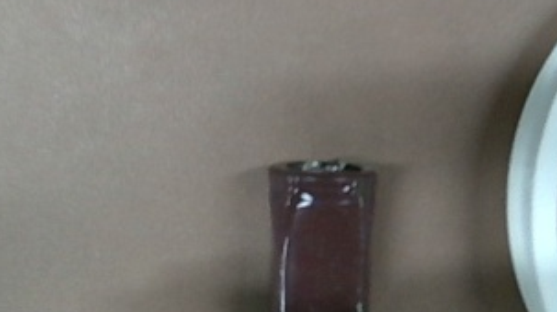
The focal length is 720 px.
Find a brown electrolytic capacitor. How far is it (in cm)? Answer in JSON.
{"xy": [320, 200], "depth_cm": 18.4}
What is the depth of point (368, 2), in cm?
20.8
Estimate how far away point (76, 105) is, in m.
0.210
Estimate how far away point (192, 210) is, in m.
0.210
